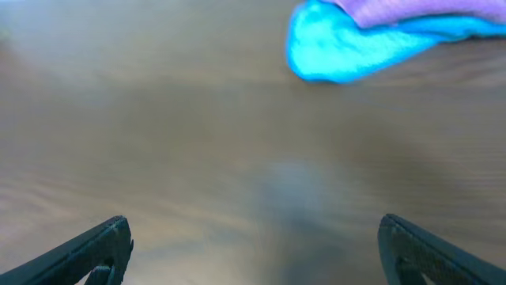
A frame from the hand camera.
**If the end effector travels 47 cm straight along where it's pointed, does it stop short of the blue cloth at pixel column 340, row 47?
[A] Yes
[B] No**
B

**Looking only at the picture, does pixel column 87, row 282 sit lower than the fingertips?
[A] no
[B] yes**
B

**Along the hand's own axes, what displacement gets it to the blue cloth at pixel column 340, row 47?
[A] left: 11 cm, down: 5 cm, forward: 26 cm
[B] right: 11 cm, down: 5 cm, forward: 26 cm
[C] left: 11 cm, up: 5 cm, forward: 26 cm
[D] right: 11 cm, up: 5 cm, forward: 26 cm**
D

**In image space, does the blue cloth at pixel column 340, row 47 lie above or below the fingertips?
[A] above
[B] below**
A

